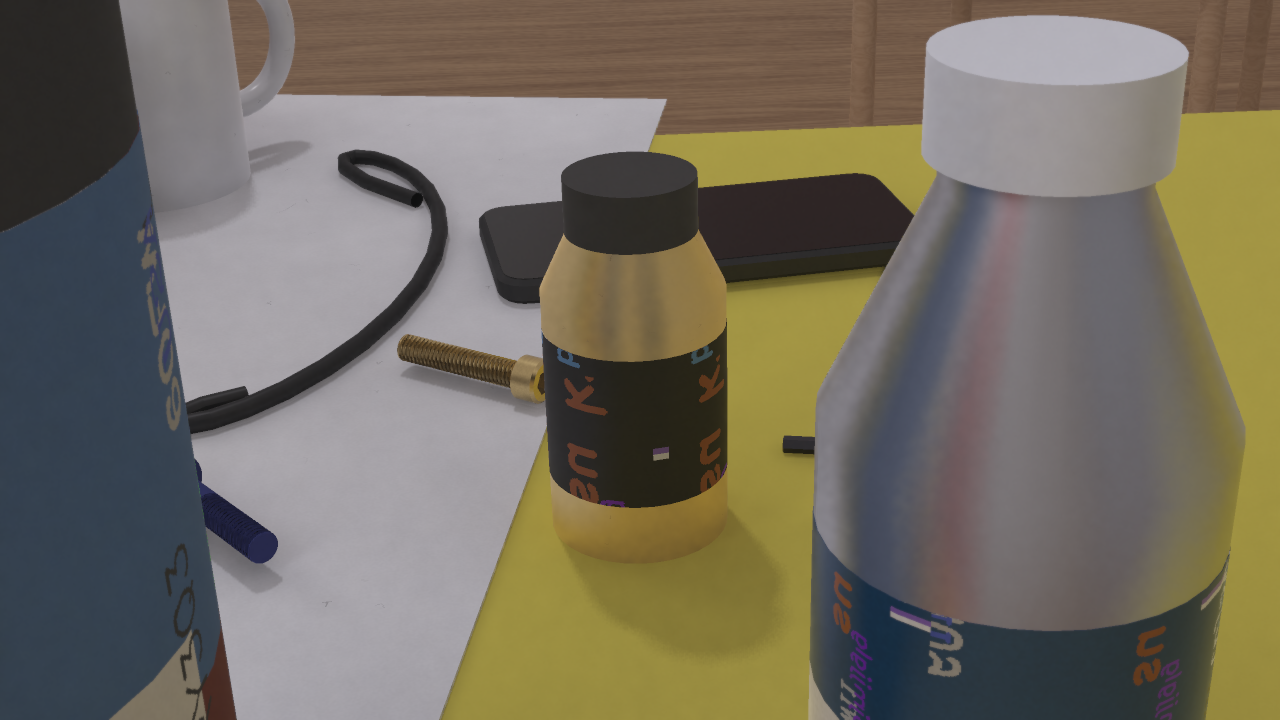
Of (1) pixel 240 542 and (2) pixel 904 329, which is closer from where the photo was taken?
(2) pixel 904 329

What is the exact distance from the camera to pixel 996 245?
19.6 centimetres

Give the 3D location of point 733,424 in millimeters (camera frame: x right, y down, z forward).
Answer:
(25, 17, 449)

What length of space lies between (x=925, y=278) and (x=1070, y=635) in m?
0.046

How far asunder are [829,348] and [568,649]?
6.34 inches

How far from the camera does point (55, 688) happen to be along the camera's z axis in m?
0.178

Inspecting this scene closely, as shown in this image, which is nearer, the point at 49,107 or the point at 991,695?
the point at 49,107

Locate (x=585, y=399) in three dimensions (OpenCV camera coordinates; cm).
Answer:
(-1.2, 0.9, 37.4)

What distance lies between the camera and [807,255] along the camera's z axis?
1.745 ft

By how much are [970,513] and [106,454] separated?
97 millimetres

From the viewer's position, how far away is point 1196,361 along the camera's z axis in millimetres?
202

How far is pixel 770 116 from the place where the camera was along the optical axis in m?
2.807

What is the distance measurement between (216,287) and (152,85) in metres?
0.090

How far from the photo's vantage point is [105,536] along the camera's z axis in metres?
0.180

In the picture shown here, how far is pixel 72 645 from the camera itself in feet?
0.586

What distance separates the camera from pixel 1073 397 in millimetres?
194

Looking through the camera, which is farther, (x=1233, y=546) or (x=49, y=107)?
(x=1233, y=546)
